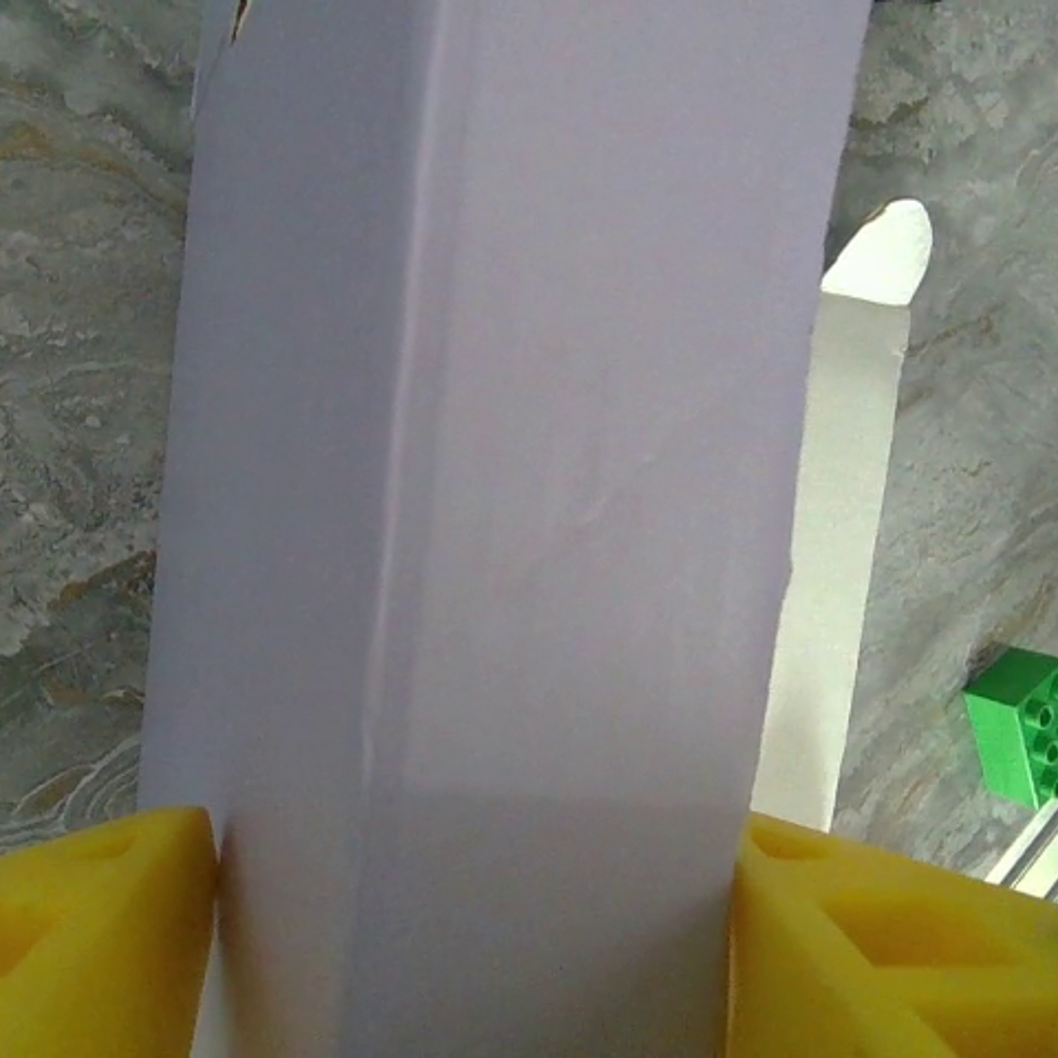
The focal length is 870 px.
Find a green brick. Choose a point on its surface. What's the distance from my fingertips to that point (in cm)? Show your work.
Where the fingertips would meet: at (439, 855), depth ≈ 9.3 cm
Green brick: at (1021, 704), depth ≈ 30.2 cm
Forward = object depth - fingertip depth = 30.2 - 9.3 = 20.9 cm
Right of the fingertips ≈ 20.8 cm
Down from the fingertips ≈ 2.6 cm
Distance = sqrt(forward^2 + right^2 + down^2) = sqrt(20.9^2 + 20.8^2 + 2.6^2) = 29.6 cm
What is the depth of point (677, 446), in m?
0.064
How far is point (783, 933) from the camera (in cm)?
6.4
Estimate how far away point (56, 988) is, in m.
0.058
